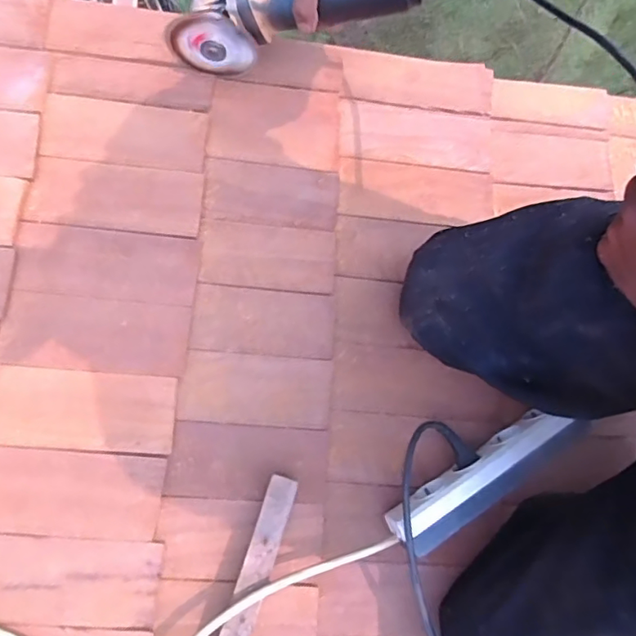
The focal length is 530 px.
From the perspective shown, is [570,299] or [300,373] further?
[300,373]

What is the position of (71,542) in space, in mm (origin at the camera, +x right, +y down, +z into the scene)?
(-243, 222, 535)

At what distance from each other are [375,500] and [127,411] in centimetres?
28.4

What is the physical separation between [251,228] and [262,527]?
0.329m

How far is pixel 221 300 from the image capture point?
1.984 feet

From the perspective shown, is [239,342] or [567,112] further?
[567,112]

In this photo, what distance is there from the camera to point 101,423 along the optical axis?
56.1 cm

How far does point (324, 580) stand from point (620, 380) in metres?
0.357

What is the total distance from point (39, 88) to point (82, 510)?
0.473 meters

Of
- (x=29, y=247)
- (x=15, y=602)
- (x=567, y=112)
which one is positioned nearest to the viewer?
(x=15, y=602)

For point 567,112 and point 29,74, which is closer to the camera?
point 29,74

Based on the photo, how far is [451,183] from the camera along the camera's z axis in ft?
2.179

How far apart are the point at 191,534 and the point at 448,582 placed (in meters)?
0.277

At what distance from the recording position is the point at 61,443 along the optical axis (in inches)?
21.65

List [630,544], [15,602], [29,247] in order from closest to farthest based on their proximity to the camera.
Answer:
[630,544] → [15,602] → [29,247]

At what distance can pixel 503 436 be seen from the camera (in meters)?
0.576

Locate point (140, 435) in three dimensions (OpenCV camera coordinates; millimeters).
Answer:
(-186, 123, 563)

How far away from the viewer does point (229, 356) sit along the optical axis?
1.953 ft

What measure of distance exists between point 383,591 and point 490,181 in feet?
1.641

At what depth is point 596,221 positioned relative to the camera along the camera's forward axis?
449mm

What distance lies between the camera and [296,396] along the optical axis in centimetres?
59.2

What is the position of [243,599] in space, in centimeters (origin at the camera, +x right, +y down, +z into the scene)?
(-7.1, 26.8, 51.1)

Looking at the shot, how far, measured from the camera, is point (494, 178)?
67.2 centimetres
